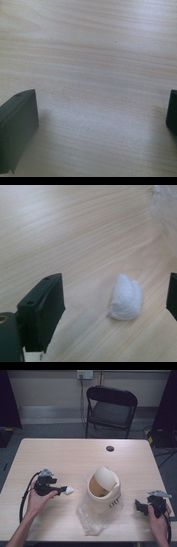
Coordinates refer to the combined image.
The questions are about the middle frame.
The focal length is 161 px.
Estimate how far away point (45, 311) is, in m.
0.074
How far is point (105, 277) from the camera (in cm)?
17.7
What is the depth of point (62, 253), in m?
0.184
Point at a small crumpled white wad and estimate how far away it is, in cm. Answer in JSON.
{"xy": [124, 297], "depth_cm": 13.9}
